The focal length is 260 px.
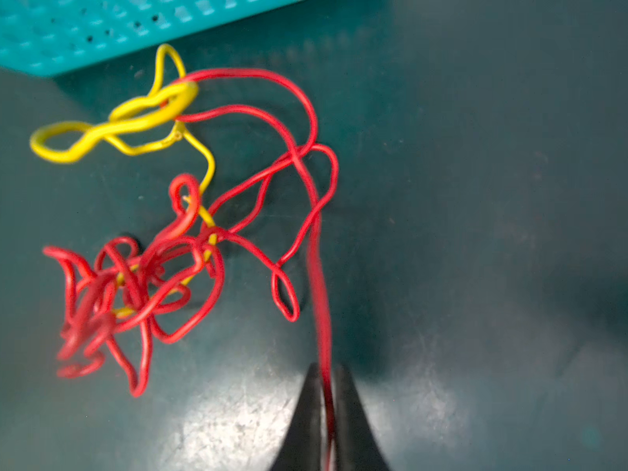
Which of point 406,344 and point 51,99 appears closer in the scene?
point 406,344

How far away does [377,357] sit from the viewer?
0.12m

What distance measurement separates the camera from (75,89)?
144 mm

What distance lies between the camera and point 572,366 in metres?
0.11

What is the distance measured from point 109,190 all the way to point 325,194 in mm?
111

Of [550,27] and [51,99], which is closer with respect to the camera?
[550,27]

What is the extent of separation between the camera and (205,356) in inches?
5.22

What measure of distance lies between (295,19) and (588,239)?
0.17 metres

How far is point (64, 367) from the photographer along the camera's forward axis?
13.9cm

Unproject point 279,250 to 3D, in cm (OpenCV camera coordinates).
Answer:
(-1.6, 0.7, 13.0)

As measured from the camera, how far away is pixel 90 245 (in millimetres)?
141

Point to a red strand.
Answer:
[320,285]

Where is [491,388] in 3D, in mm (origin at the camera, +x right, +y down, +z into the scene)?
(80, 65, 117)

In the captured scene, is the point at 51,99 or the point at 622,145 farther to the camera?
the point at 51,99

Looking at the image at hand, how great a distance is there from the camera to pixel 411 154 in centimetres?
12.4

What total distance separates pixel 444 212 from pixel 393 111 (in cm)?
5.2

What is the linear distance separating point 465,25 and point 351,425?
16.5 centimetres

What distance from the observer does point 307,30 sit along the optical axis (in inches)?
5.20
